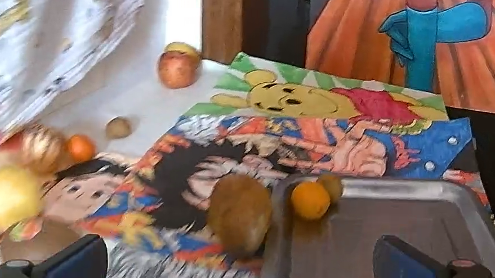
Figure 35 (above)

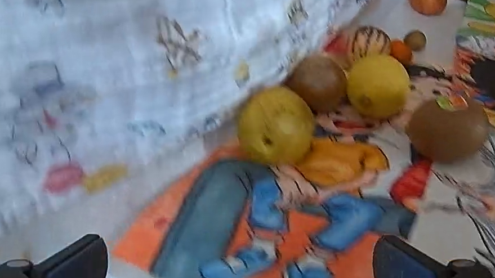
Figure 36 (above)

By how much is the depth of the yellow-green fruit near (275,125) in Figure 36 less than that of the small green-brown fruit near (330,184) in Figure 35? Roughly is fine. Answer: 4 in
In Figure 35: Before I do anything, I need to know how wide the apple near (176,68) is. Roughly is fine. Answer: 3 in
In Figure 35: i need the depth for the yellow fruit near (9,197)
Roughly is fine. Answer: 12 in
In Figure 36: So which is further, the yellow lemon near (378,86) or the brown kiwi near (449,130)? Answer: The yellow lemon
